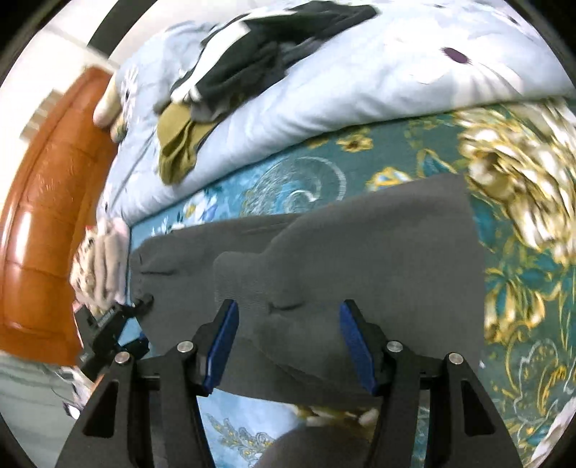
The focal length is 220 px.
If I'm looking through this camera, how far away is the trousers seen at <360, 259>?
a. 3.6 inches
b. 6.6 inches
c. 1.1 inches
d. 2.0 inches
b.
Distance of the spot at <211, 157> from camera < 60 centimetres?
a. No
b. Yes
b.
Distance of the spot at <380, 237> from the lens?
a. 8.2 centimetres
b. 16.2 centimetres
b.
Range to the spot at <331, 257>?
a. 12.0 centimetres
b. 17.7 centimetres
b.
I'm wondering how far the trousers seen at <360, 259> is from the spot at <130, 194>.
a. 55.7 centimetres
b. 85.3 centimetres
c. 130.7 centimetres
a.
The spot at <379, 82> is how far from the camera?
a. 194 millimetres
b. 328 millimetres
a.
